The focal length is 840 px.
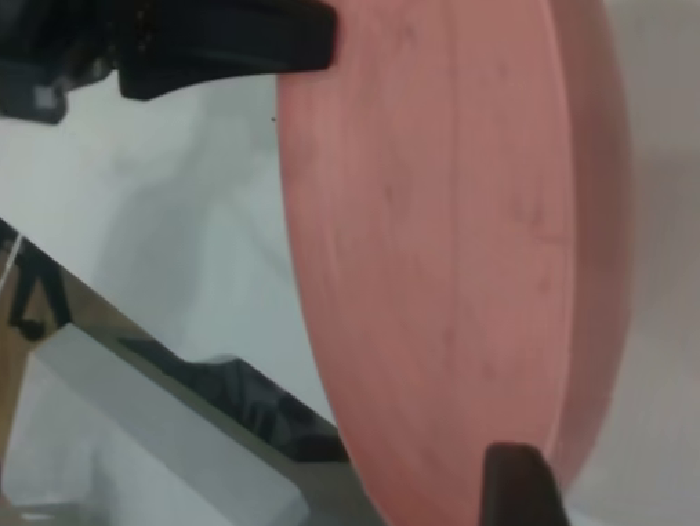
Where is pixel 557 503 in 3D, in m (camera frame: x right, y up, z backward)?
(0.026, -0.030, -0.104)

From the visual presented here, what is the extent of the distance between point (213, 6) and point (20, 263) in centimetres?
235.5

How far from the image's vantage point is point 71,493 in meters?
1.365

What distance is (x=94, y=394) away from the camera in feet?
4.547

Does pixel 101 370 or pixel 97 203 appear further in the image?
pixel 101 370

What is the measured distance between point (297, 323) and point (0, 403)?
8.426 feet

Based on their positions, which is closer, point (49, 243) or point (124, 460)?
point (49, 243)

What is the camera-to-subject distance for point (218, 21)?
0.966ft

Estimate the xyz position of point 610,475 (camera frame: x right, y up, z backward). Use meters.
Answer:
(0.102, -0.083, -0.329)

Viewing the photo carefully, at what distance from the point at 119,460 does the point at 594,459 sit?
107.1 centimetres

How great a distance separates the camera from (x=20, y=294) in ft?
8.209

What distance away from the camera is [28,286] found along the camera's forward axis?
247.3 centimetres

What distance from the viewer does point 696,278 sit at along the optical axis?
31.8 cm

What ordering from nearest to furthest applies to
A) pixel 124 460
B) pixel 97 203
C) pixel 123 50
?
pixel 123 50 → pixel 97 203 → pixel 124 460

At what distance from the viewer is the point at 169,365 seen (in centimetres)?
152.7

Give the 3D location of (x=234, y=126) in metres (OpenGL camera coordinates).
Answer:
(-0.075, 0.089, -0.547)

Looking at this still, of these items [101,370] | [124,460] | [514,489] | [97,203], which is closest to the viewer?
[514,489]

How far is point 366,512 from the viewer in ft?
3.763

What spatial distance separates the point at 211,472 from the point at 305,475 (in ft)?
0.434

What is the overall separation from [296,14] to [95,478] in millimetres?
1170

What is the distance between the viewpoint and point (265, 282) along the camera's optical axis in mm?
501

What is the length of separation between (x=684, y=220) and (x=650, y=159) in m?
0.029

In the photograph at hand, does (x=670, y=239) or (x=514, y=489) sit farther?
(x=670, y=239)
